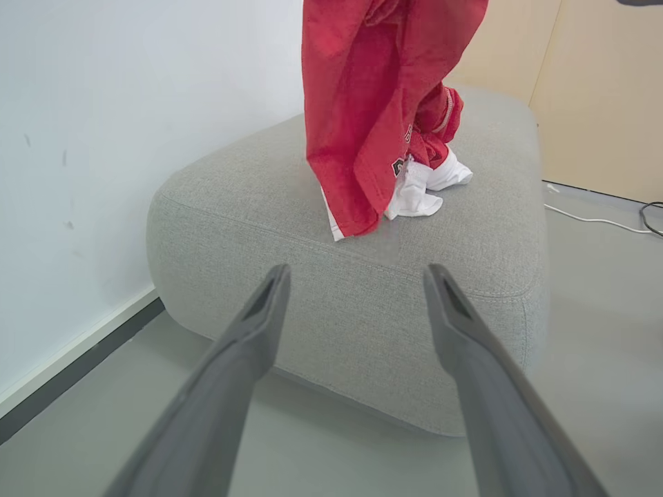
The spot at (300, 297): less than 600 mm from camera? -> Yes.
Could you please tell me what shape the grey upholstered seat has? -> It is a chunky, block-like shape with rounded corners and edges.
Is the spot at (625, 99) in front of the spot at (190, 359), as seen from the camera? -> No.
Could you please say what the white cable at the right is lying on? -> On the grey floor
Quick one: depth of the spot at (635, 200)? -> 1181 mm.
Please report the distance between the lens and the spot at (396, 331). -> 363 mm.
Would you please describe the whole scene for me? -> A grey upholstered seat stands on a smooth grey floor beside a pale wall, with red and white fabric bunched up on and above it. Two dark gripper fingers reach in from the bottom of the view. Behind the seat there is a light wood-coloured surface, and some thin cables are visible at the right.
